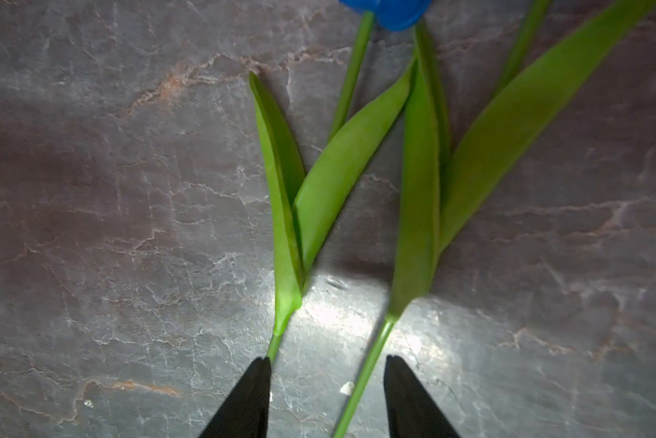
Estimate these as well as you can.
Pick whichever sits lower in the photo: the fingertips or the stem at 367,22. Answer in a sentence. In the photo, the fingertips appear lower than the stem at 367,22.
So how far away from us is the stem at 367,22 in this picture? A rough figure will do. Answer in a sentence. That's 0.11m.
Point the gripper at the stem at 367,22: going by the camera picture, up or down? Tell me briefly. Direction: up.
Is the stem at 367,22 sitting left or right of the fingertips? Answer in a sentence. It's right for the stem at 367,22.
